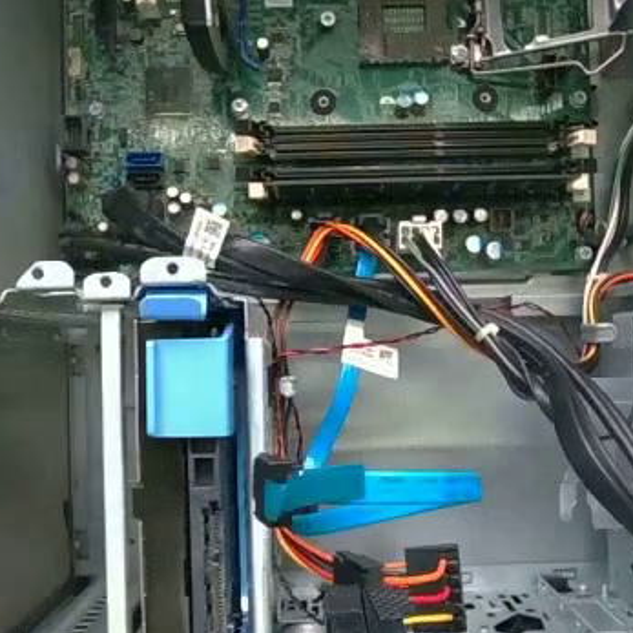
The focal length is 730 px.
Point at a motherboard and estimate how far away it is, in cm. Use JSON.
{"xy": [270, 73], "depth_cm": 33.4}
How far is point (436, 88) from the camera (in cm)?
33.6
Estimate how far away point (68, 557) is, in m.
0.33
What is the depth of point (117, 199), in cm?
29.0
